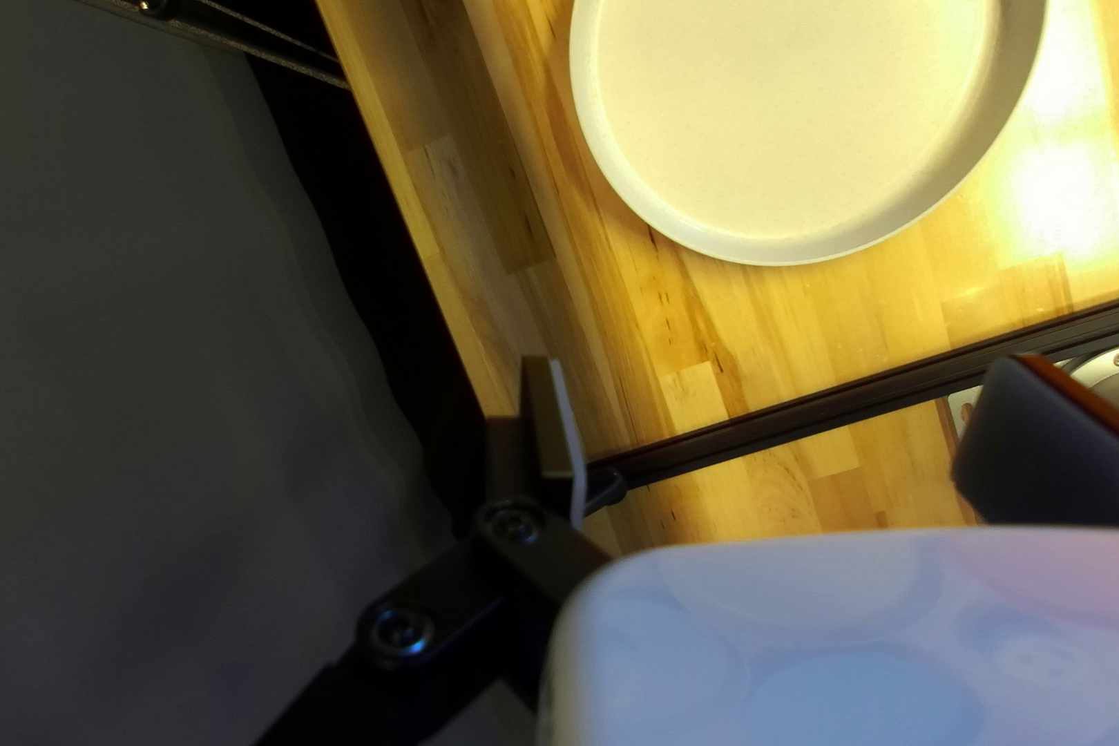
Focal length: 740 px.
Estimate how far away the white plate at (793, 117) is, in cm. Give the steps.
Real span ≈ 22.5 cm
Edges: (584, 132), (998, 132)
Span in the image = 998 - 584 = 414 px
Depth = focal length * real span / span in the image = 740 * 22.5 / 414 = 40.2 cm
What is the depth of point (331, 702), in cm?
8.8
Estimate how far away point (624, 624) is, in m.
0.072
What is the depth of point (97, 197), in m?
0.435
